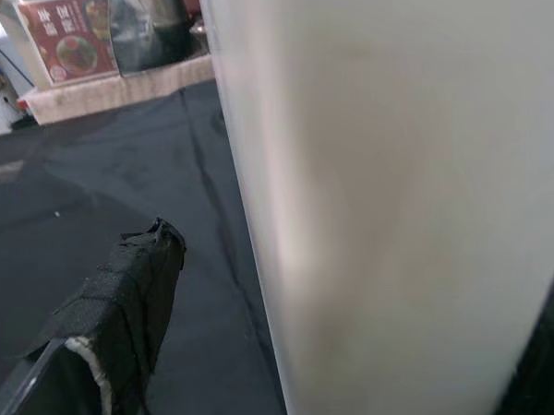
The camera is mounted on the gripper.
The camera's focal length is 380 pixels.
| the point at (322, 349) range from camera | 6.7 cm |
| the point at (32, 180) range from camera | 44.8 cm |
| the point at (372, 55) range from camera | 4.9 cm |
| the point at (407, 203) range from camera | 5.9 cm |
| the point at (57, 53) range from camera | 87.3 cm |
